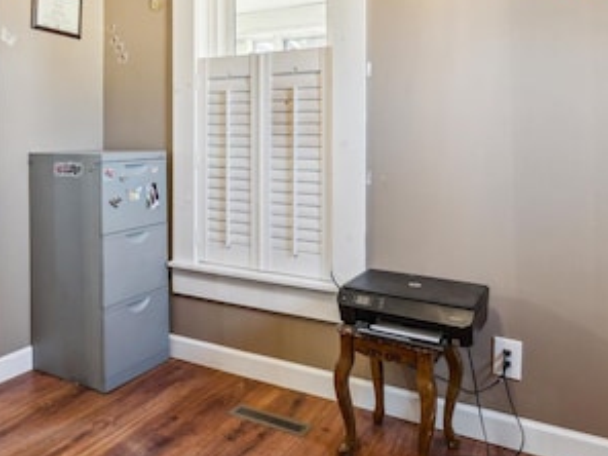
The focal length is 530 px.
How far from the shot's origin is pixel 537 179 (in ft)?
6.19

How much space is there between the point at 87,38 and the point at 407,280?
1996 mm

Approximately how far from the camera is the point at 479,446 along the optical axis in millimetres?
2055

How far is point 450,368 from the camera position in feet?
6.21

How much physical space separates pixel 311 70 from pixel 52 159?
1.25 m

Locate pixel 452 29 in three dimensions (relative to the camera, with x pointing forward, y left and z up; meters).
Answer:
(1.93, -0.53, 0.73)

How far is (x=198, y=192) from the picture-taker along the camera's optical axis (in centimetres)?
249

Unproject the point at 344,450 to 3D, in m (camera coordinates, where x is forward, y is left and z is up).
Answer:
(1.92, -0.12, -0.76)

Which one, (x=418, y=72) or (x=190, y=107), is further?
(x=190, y=107)

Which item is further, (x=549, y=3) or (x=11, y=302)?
(x=11, y=302)

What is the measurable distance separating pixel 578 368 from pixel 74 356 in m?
2.01

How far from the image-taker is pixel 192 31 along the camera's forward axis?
7.84 ft

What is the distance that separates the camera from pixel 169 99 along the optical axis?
253cm

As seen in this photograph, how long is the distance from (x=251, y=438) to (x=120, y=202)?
1122 mm

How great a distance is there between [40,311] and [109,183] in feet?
2.47

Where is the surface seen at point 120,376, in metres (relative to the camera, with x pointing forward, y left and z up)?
(2.37, 0.84, -0.66)

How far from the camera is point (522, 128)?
6.18 ft

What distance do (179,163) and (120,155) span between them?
33cm

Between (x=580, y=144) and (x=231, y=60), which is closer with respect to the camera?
(x=580, y=144)

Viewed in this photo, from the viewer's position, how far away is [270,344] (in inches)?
96.4

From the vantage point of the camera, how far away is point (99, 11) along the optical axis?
263cm
